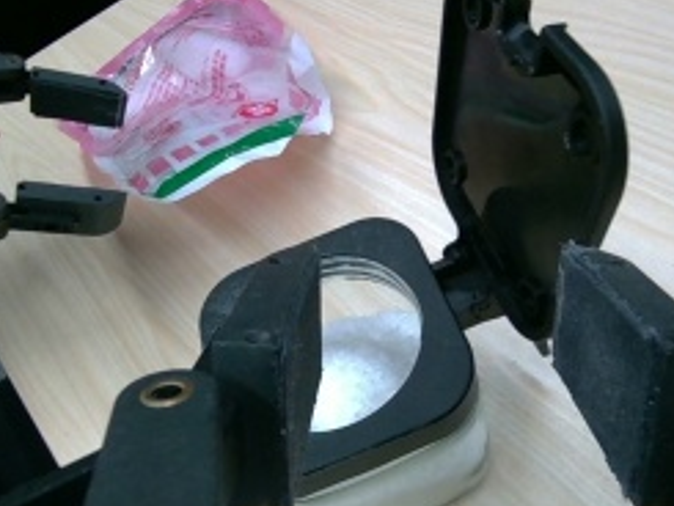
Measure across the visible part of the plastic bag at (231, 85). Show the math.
Physical size ≈ 13.5 cm
Opposite edges: (115, 178), (296, 34)
Size in pixels = √((296 − 115)² + (178 − 34)²) = 231 px
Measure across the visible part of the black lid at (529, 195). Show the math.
Physical size ≈ 7.7 cm
Opposite edges: (529, 1), (529, 336)
Size in pixels = 336 − 1 = 335 px
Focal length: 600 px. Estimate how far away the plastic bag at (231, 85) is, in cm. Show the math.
Depth = focal length × physical size / size in pixels = 600 × 13.5 / 231 = 35.1 cm
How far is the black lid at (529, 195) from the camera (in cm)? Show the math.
Depth = focal length × physical size / size in pixels = 600 × 7.7 / 335 = 13.8 cm
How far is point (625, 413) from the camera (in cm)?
7.8
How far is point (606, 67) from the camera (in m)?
0.335
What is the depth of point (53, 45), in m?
0.479
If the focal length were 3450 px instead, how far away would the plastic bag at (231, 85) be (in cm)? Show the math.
Depth = focal length × physical size / size in pixels = 3450 × 13.5 / 231 = 201.6 cm
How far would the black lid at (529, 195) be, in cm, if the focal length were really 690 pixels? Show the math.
Depth = focal length × physical size / size in pixels = 690 × 7.7 / 335 = 15.9 cm
